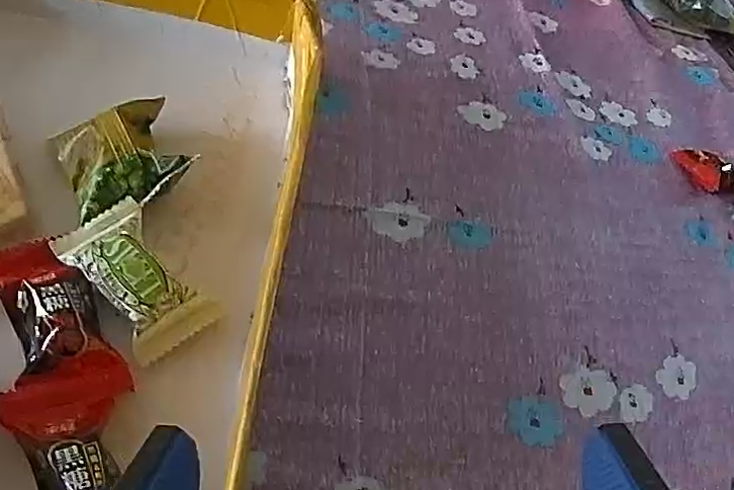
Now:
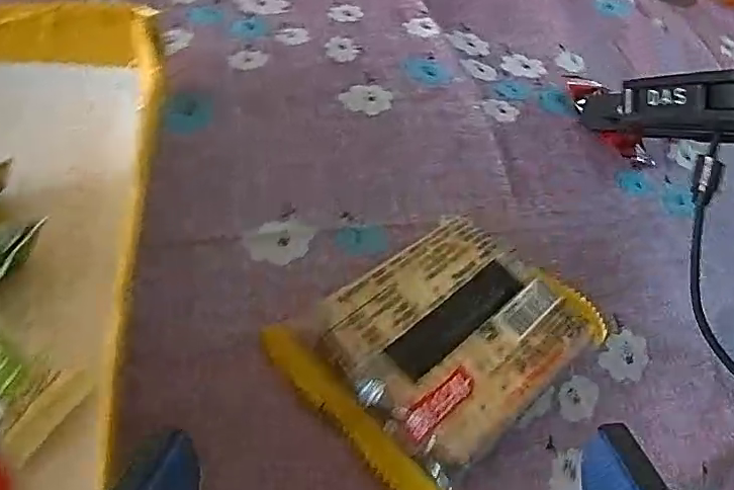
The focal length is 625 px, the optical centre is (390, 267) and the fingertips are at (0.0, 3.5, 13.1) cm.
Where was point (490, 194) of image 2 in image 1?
[581, 220]
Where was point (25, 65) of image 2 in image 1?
[178, 18]
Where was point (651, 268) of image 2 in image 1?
[706, 309]
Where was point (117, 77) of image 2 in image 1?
[267, 48]
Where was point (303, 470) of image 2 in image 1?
[400, 417]
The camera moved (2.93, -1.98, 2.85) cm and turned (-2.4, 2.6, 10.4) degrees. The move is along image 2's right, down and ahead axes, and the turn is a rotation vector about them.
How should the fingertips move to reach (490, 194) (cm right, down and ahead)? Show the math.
Same point in image 1: (581, 220)
Lens distortion: too large to triangulate
Estimated depth ≈ 27.1 cm
Right of the camera = (x - centre x) × depth / focal length = (490 - 390) × 27.1 / 625 = 4.3 cm
Down from the camera = (y - centre y) × depth / focal length = (194 - 267) × 27.1 / 625 = -3.2 cm
From the fingertips = (right, down, depth) - fingertips = (4.3, -3.2, 27.1) - (0.0, 3.5, 13.1) = (4.3, -6.7, 14.0) cm
Is that point where the fingertips would close? no
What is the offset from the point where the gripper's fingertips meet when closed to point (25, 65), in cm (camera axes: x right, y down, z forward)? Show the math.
Same point in image 1: (178, 18)
Lens distortion: too large to triangulate
Estimated depth ≈ 24.6 cm
Right of the camera ≈ -17.1 cm
Down from the camera ≈ -9.5 cm
From the fingertips = (right, down, depth) - fingertips = (-17.1, -9.5, 24.6) - (0.0, 3.5, 13.1) = (-17.1, -13.0, 11.5) cm
Is that point where the fingertips would close? no
